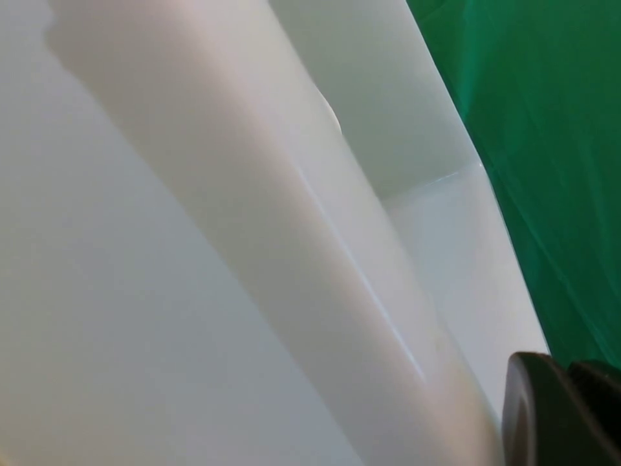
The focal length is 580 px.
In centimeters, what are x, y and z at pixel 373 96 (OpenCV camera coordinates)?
(5.6, -12.1, 51.8)

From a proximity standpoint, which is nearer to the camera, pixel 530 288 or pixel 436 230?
pixel 436 230

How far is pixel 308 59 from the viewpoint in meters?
0.51

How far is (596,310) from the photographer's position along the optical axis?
25.52 inches

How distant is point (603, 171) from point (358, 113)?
10.26 inches

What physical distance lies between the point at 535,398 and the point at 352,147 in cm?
46.3

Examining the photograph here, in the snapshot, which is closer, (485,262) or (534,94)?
(485,262)

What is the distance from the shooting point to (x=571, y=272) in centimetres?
63.3

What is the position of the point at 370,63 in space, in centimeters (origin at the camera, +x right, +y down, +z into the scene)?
(5.2, -14.6, 50.5)

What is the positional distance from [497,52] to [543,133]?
0.09 meters

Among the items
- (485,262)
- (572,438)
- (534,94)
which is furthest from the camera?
(534,94)

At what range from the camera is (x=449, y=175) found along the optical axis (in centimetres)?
53.7

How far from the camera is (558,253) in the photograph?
0.63 metres

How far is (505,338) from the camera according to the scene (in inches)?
12.89

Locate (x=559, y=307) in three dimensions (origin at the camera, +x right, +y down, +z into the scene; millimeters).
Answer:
(285, 86, 656)

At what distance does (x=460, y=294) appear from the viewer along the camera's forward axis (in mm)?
386

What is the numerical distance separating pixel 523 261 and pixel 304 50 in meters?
0.33

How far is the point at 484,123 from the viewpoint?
1.901 feet

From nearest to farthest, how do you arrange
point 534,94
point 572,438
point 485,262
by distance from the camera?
point 572,438, point 485,262, point 534,94

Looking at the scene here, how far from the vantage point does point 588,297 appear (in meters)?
0.64

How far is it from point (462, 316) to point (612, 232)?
0.33m

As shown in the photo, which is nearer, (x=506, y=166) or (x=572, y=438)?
(x=572, y=438)

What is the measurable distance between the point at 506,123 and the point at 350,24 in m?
0.19
